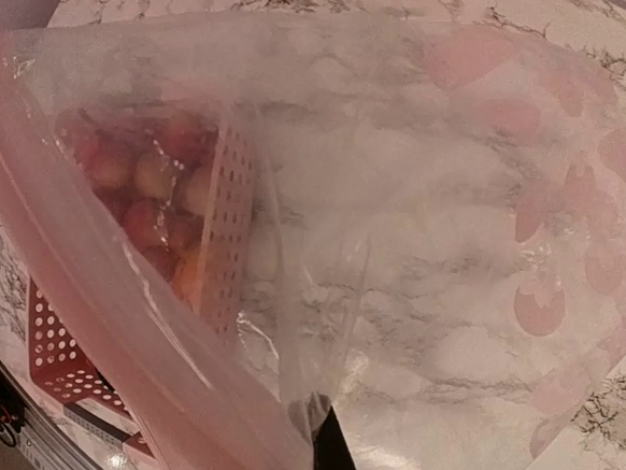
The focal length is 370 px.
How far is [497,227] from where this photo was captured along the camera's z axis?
10.33 inches

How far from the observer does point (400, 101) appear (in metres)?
0.288

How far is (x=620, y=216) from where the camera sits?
235 millimetres

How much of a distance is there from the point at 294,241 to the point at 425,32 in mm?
217

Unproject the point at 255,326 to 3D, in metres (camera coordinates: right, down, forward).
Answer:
(-0.048, 0.077, 0.305)

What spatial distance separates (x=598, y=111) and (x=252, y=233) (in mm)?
322

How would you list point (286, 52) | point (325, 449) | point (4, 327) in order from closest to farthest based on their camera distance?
point (325, 449), point (286, 52), point (4, 327)

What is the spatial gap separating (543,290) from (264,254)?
0.230m

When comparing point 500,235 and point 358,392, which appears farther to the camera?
point 358,392

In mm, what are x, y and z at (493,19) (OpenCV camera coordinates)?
(164, -191, 267)

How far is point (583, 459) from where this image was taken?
0.226 m

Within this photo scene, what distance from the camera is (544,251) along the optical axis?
0.823ft

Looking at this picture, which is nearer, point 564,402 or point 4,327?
point 564,402

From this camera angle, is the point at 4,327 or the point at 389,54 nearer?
the point at 389,54

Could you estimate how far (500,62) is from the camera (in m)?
0.265

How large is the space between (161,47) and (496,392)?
0.456m

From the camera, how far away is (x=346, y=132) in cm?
29.9

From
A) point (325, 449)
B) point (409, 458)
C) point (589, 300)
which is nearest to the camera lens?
point (325, 449)

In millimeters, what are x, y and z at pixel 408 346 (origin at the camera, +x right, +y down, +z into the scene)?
(75, 88, 276)

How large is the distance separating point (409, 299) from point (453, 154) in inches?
4.67

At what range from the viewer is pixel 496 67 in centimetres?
26.6

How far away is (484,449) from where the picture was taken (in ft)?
0.830

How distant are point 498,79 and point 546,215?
11.9cm
